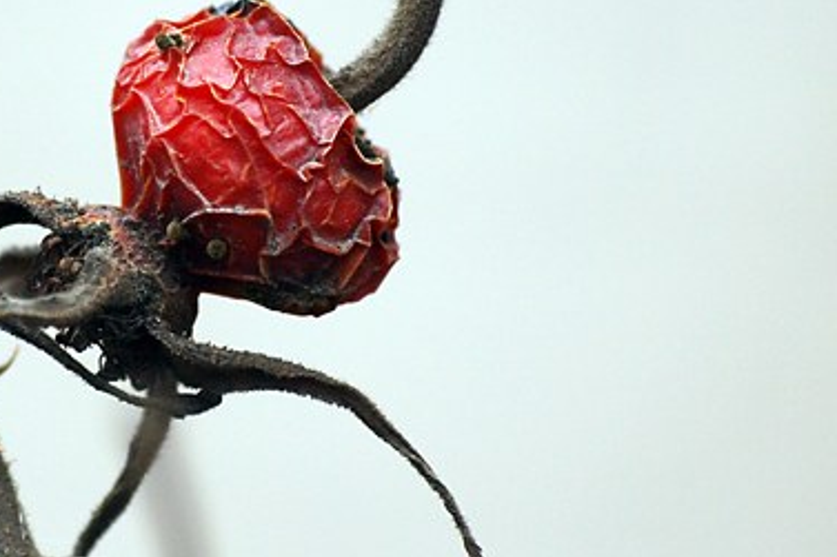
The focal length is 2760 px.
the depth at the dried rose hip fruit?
The depth at the dried rose hip fruit is 151 millimetres.
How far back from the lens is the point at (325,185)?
The depth of the point at (325,185) is 152 millimetres.
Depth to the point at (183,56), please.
In camera coordinates, the point at (183,56) has a depth of 154 millimetres.
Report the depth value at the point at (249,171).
The point at (249,171) appears at a camera distance of 151 millimetres.
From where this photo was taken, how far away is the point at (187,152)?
The depth of the point at (187,152) is 152 millimetres.
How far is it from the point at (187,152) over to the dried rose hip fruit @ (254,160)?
The real-world distance between the point at (187,152) and the dried rose hip fruit @ (254,160) is approximately 4 millimetres.
